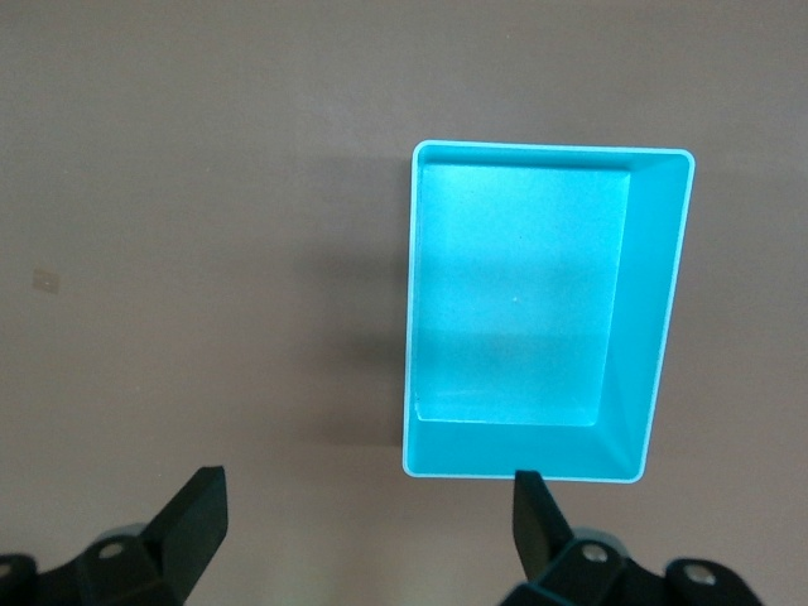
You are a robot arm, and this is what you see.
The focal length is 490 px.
Q: how much further does the gripper need to advance to be level with the blue box seen at [546, 246]
(in millimeters)
A: approx. 371 millimetres
Q: Does the blue box seen at [546, 246] lie on the left-hand or right-hand side of the gripper?
A: right
